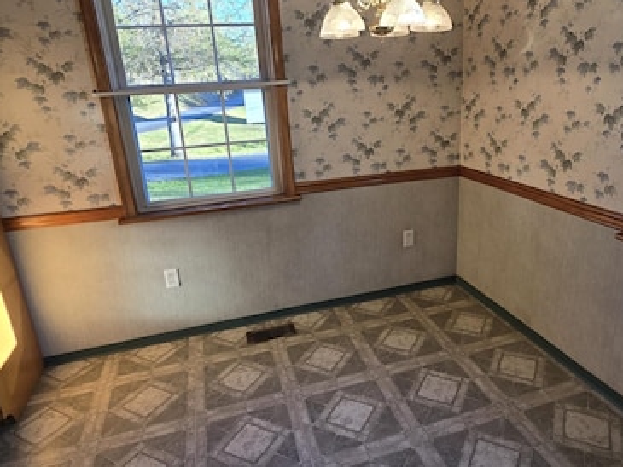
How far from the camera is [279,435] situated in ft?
6.74

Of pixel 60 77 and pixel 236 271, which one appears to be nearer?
pixel 60 77

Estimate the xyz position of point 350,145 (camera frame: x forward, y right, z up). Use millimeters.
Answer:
(2779, 260, 555)

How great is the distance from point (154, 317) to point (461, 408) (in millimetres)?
1820

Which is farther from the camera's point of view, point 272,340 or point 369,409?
point 272,340

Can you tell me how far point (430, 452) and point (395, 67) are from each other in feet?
6.87

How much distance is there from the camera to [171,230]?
267cm

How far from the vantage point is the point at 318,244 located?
2929mm

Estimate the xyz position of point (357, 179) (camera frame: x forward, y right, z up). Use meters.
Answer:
(2.85, 0.31, 0.35)

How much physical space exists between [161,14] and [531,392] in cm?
268

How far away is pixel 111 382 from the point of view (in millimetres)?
2539

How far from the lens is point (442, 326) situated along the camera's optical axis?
274cm

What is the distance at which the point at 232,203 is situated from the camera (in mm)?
2687

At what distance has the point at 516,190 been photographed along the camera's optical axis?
243cm

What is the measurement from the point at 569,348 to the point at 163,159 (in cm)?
241

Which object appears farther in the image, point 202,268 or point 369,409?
point 202,268

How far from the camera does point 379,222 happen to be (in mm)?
2988

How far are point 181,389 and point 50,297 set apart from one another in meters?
0.92

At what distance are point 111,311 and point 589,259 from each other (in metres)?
2.58

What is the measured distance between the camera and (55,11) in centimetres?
225

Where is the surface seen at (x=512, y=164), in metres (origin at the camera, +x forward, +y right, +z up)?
(2.44, 1.16, 0.40)
